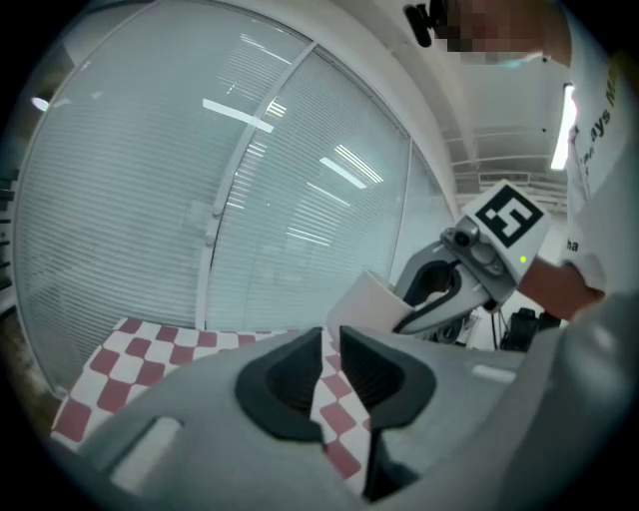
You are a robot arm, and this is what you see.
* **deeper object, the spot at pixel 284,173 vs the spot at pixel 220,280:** the spot at pixel 284,173
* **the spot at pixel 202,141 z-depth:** 350 millimetres
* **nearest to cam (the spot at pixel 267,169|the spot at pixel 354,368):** the spot at pixel 354,368
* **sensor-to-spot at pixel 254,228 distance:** 516 millimetres
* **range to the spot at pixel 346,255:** 803 millimetres
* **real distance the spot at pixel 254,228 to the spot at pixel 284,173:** 250 millimetres
